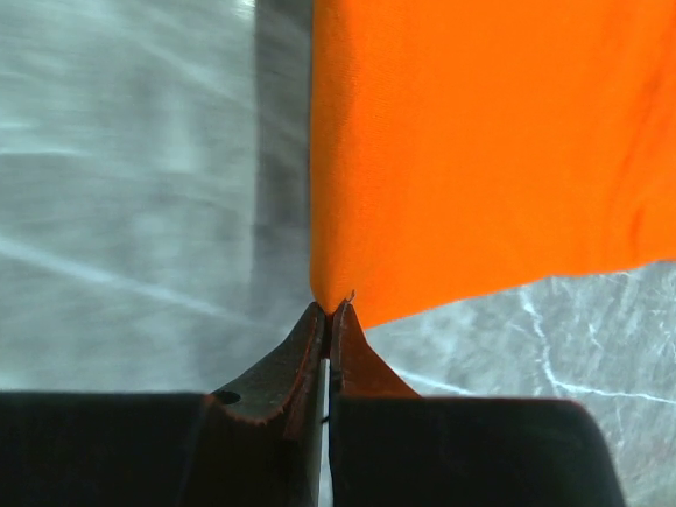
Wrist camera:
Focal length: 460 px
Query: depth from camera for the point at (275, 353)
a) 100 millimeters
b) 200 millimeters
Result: a
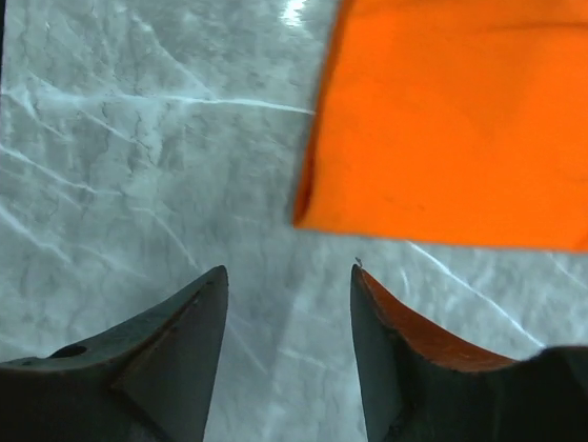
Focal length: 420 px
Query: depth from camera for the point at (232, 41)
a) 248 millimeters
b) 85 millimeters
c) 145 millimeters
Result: c
